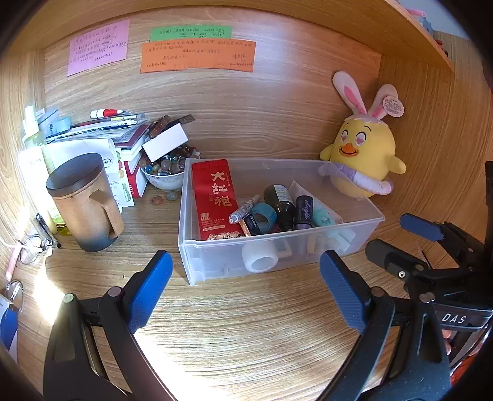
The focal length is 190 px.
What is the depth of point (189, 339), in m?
0.144
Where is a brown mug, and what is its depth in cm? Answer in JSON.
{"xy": [100, 221], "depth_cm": 18.2}
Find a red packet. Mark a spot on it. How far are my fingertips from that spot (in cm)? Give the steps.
Where the fingertips would meet: pixel (246, 248), depth ≈ 13.1 cm
Red packet: pixel (213, 185), depth ≈ 26.0 cm
Forward = object depth − fingertip depth = 26.0 − 13.1 = 12.9 cm
Right of the fingertips ≈ -4.6 cm
Down from the fingertips ≈ -5.4 cm
Straight-line distance = √(forward² + right² + down²) = √(12.9² + (-4.6)² + (-5.4)²) = 14.7 cm
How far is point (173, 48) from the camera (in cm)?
23.6
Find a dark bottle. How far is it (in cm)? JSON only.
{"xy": [276, 195], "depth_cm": 27.7}
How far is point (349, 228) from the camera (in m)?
0.197
